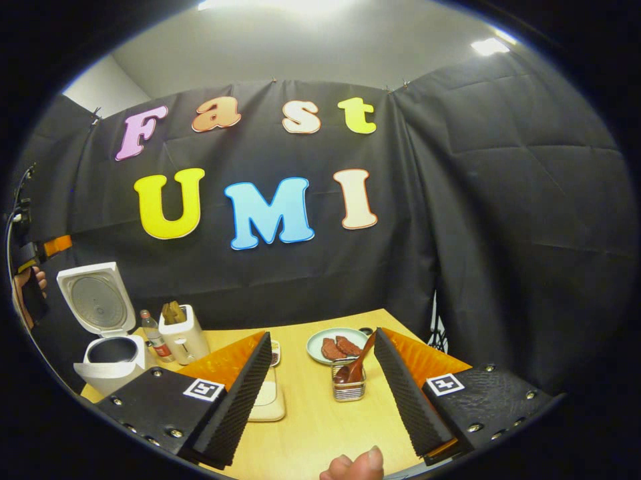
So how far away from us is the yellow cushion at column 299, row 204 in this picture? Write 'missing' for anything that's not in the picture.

missing

